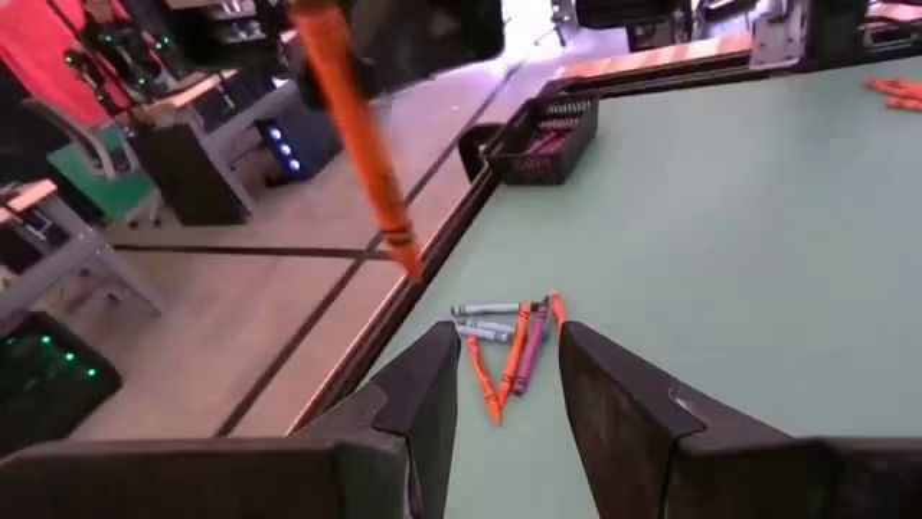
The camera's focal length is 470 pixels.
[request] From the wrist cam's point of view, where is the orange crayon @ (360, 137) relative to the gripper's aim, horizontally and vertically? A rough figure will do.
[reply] Left 3 centimetres / up 5 centimetres.
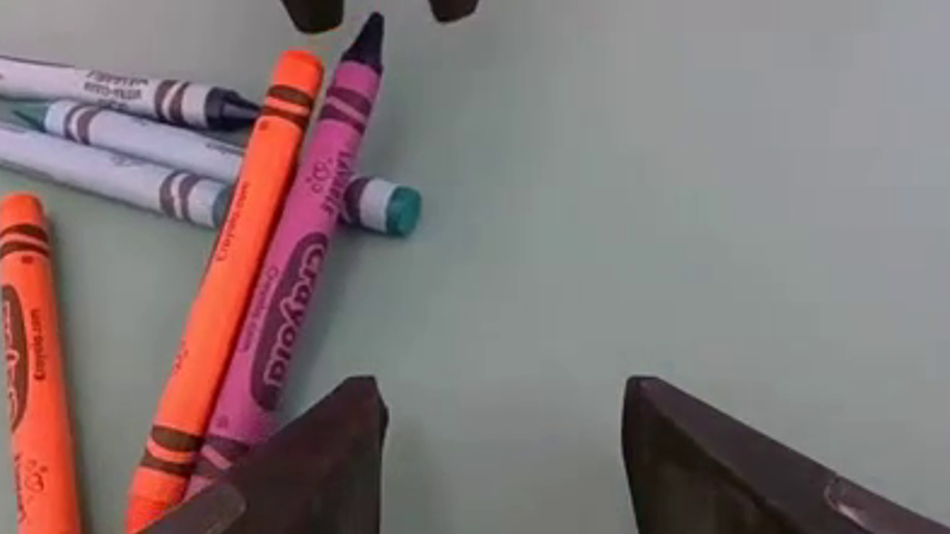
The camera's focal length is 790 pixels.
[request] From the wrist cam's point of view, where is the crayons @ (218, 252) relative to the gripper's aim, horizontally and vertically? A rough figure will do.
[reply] Left 5 centimetres / up 2 centimetres.
